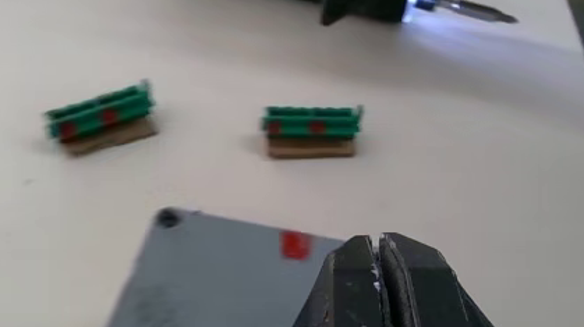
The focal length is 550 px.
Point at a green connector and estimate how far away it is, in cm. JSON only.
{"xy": [92, 116], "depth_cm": 22.8}
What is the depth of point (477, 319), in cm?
7.0
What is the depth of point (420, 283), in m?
0.07
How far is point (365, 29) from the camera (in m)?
0.31
